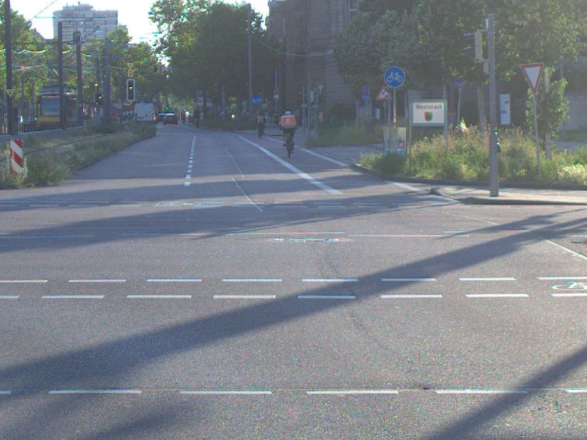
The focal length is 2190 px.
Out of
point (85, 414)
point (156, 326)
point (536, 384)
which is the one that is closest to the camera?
point (85, 414)

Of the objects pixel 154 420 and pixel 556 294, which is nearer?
pixel 154 420

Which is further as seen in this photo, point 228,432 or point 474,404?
point 474,404

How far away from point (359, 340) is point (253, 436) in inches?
176

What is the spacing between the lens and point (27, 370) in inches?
518

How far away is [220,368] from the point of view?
13210mm

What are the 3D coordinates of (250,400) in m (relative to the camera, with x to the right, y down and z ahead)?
(-0.23, 0.97, 11.85)

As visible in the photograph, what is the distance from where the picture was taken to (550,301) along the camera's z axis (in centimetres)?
1795

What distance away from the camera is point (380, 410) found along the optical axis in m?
11.5

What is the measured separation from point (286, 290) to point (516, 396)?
7.29 m

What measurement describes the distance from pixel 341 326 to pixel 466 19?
54479mm

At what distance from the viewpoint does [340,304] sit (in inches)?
698

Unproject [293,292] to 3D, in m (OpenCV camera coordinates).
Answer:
(0.00, 0.62, 18.76)

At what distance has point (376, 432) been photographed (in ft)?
35.0

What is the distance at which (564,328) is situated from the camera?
51.2ft

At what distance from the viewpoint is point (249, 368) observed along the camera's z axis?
1327 cm

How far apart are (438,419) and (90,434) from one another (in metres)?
1.82

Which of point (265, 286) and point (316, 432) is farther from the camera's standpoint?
point (265, 286)

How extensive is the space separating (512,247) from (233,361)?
11743 mm

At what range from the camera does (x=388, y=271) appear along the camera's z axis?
2104 centimetres

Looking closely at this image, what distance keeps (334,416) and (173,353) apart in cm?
304

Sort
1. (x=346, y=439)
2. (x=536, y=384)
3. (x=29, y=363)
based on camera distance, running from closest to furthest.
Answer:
1. (x=346, y=439)
2. (x=536, y=384)
3. (x=29, y=363)

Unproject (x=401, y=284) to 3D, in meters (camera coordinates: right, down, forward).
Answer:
(0.96, 0.58, 19.71)
